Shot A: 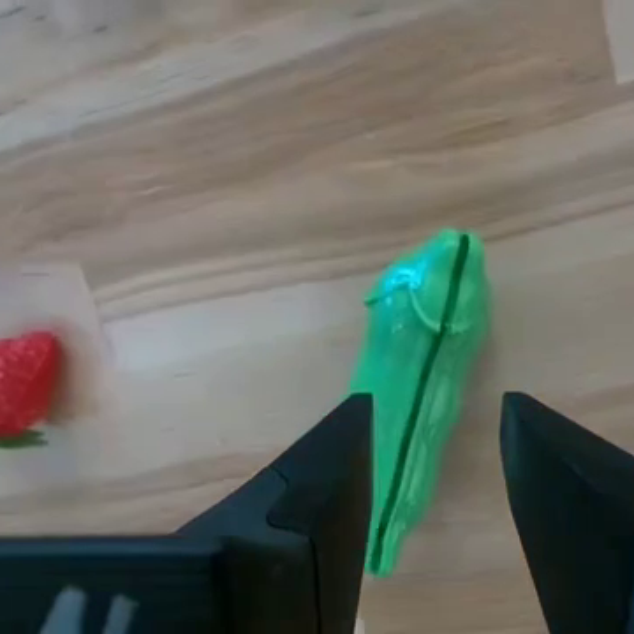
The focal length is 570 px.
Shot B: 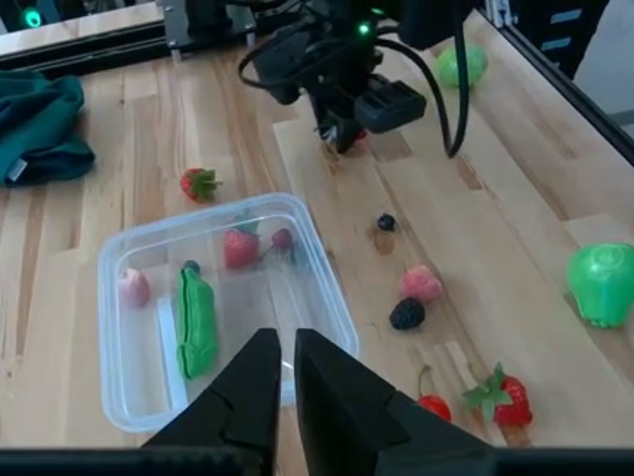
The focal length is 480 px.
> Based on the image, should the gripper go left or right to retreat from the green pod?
right
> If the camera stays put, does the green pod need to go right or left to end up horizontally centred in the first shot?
left
